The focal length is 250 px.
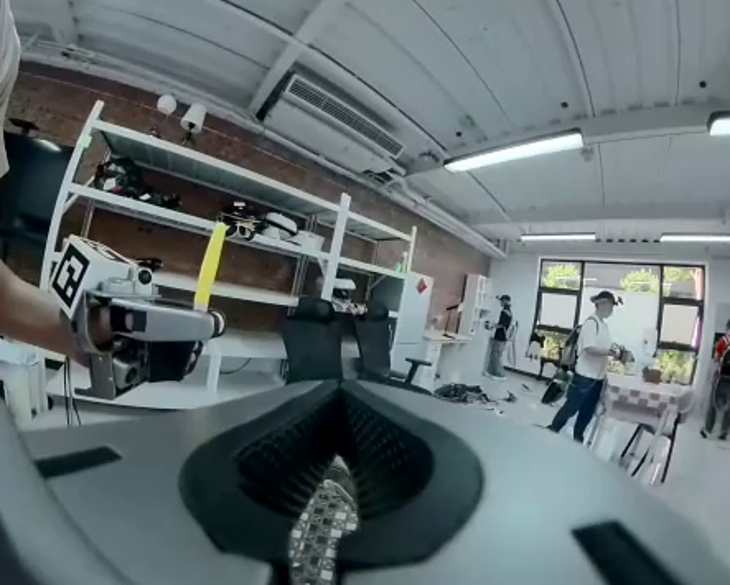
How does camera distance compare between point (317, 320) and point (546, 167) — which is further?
point (546, 167)

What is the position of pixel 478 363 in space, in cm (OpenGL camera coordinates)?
(216.0, -137.6, -455.0)

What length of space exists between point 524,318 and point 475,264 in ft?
5.73

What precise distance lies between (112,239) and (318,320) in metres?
1.86

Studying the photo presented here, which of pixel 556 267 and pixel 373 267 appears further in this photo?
pixel 556 267

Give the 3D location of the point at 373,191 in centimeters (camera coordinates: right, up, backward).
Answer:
(12.3, 133.7, -313.5)

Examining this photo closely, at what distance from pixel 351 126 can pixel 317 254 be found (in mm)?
1224

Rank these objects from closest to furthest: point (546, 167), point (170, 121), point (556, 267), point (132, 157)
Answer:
point (132, 157), point (170, 121), point (546, 167), point (556, 267)

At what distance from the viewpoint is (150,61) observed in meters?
1.24

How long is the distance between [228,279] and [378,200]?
215.6 cm

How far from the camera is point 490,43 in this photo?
1083 millimetres

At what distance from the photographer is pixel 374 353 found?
83.55 inches

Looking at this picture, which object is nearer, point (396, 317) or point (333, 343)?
point (333, 343)

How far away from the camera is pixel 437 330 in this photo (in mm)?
4046

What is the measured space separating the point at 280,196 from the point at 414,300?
1.87 m

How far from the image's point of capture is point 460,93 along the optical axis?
1.62m

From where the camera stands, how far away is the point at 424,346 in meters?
3.35

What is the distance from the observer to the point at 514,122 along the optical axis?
180.6 centimetres

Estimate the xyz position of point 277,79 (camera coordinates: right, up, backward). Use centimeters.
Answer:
(-68.0, 168.6, -147.6)

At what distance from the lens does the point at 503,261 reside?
5719 millimetres

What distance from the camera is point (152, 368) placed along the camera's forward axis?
0.702 ft

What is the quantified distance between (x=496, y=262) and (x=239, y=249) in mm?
5799

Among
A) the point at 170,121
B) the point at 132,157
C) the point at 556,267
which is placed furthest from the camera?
the point at 556,267
